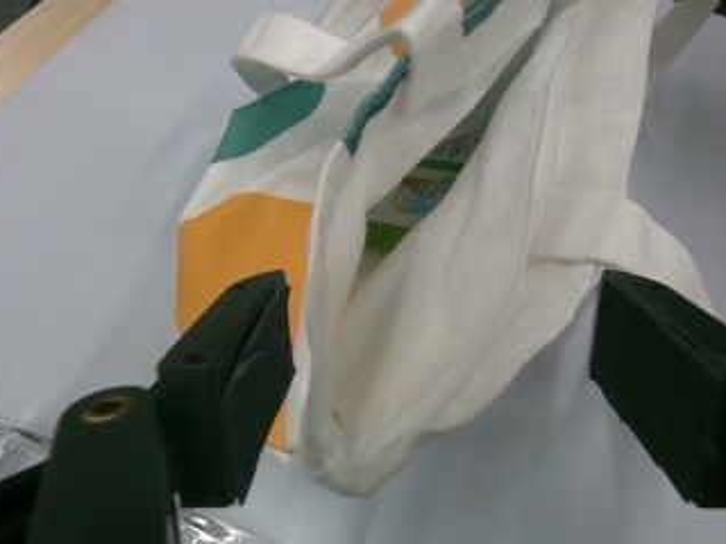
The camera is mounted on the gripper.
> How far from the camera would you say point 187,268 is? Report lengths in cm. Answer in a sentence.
That's 23.9 centimetres.
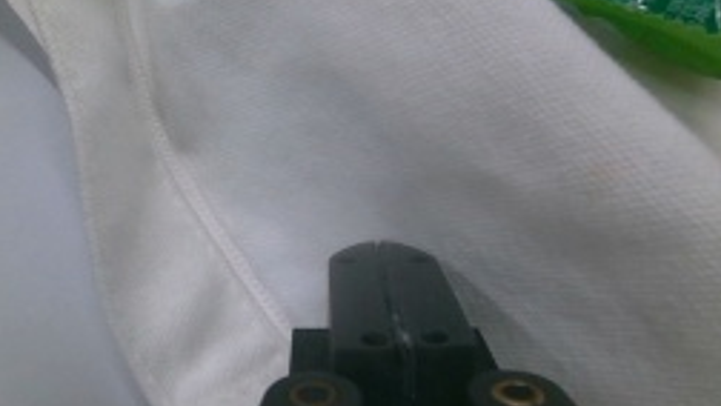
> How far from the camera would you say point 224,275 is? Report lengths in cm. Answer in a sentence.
That's 11.3 centimetres.
